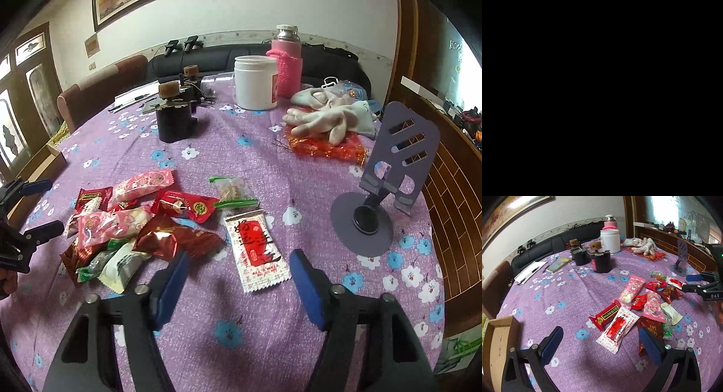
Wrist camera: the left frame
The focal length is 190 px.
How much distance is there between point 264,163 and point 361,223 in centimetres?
12.4

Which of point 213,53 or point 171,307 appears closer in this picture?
point 171,307

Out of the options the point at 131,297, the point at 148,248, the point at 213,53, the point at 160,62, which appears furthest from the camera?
the point at 160,62

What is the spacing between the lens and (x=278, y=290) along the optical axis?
0.129 m

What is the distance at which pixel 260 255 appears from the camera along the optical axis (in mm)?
142

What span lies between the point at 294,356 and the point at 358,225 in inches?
5.37

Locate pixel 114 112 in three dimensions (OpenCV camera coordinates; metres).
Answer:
(-0.400, -0.287, 0.439)

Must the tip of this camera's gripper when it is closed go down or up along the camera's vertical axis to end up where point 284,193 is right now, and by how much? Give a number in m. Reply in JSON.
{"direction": "up", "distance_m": 0.045}

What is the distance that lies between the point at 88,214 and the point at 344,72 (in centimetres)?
149.7

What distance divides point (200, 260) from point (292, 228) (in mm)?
84

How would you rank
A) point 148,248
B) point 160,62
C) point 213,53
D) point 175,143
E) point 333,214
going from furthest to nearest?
1. point 160,62
2. point 213,53
3. point 175,143
4. point 333,214
5. point 148,248

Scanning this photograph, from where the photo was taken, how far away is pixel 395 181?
11.2 centimetres

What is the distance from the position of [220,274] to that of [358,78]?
1.473m

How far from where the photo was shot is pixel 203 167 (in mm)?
227

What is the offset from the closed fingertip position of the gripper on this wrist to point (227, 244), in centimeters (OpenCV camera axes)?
(-1.2, 0.1, 3.1)

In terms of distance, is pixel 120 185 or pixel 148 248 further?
pixel 120 185

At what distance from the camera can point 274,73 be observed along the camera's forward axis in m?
0.278

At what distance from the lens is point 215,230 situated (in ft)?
0.558

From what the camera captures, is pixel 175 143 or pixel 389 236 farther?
pixel 175 143

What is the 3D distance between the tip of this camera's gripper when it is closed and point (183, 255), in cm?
4.3

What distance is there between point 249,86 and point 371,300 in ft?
1.152

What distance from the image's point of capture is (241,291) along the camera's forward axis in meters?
0.133

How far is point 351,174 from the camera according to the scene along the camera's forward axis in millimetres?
204

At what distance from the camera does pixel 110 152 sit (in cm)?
27.4

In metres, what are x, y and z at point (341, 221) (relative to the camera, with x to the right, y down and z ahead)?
(0.104, 0.019, 0.168)

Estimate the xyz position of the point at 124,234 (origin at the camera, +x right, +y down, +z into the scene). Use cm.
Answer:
(-11.0, 3.0, 15.2)

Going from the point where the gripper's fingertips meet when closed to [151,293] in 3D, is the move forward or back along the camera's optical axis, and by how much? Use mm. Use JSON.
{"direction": "back", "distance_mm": 59}
